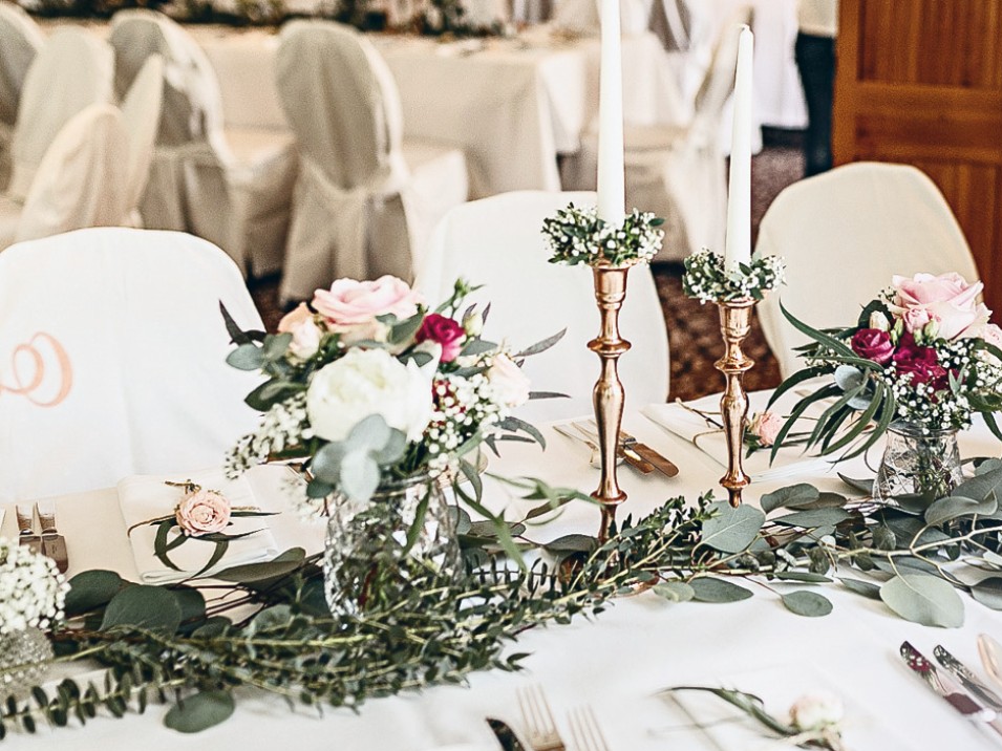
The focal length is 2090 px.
Operator: Would a ruler show the white chair cover at (354, 164) as wider than 0.19 m?
Robot: Yes
Operator: Would a ruler show the white taper candle at (741, 159) as wider than 0.04 m?
Robot: No
Operator: Is it the gold candlestick holder at (610, 385) or the white chair cover at (354, 164) that's closer to the camera?
Robot: The gold candlestick holder
Operator: What's the depth to the flower arrangement at (378, 386) in m?
Robot: About 1.64 m
